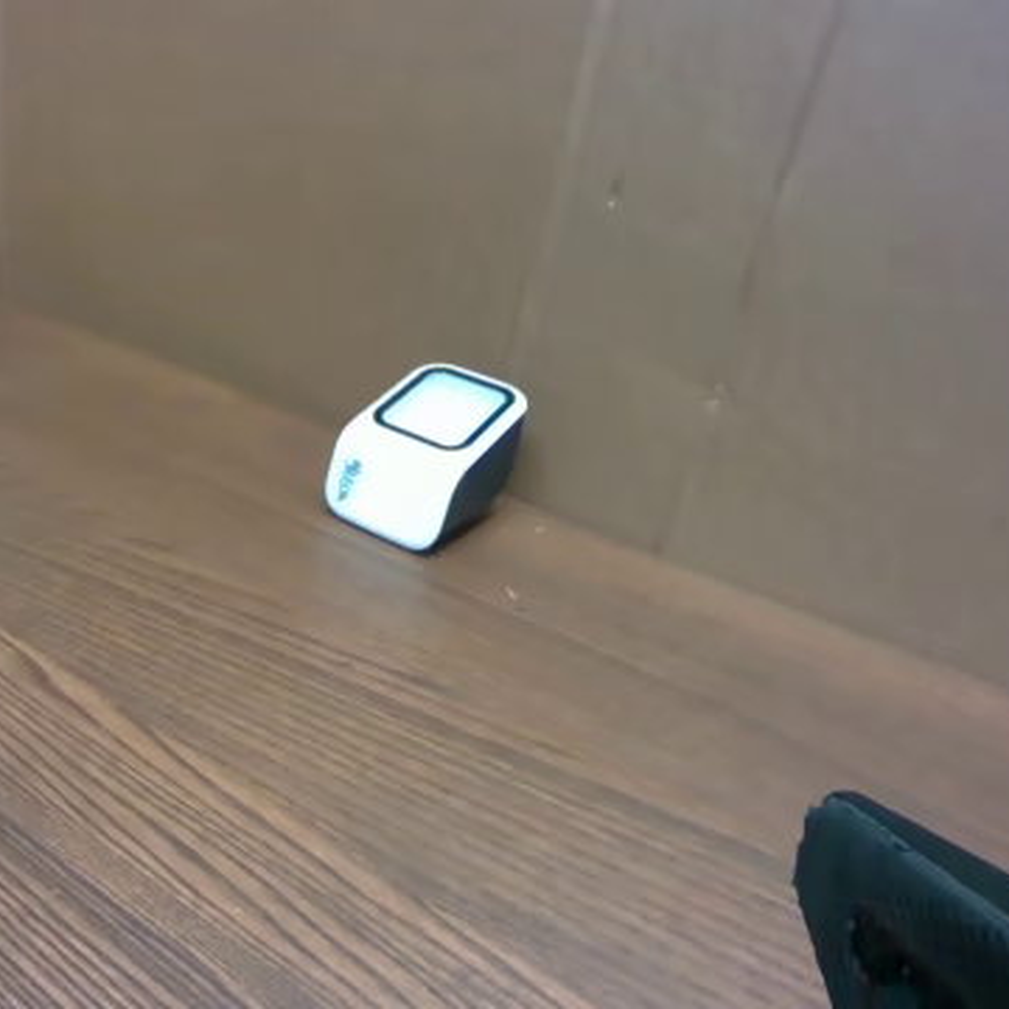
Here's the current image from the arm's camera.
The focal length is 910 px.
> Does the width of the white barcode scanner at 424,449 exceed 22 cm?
No
